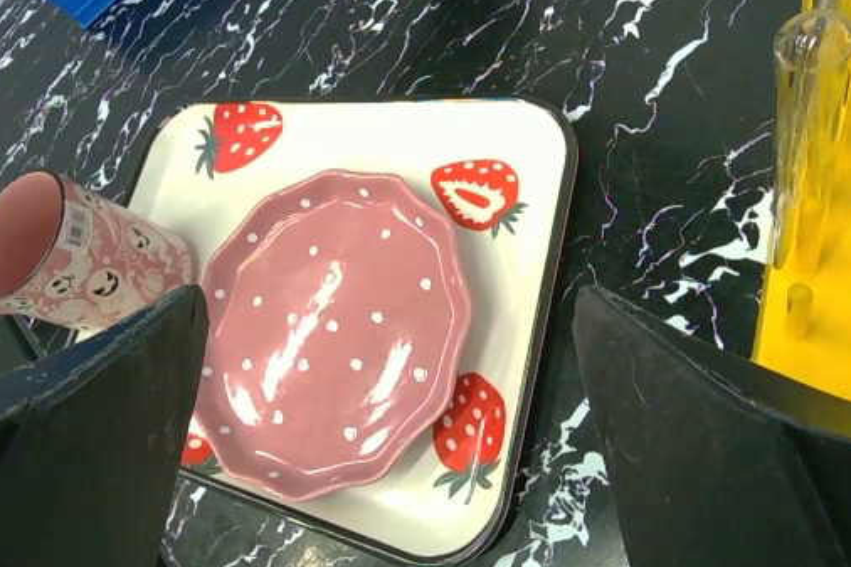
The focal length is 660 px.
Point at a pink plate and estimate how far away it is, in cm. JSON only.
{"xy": [340, 305], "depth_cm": 40.0}
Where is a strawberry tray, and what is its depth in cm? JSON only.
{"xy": [493, 162], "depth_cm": 40.1}
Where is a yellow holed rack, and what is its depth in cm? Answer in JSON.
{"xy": [845, 325], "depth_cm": 27.9}
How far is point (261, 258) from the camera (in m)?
0.442
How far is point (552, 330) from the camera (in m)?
0.351
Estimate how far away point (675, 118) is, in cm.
36.6
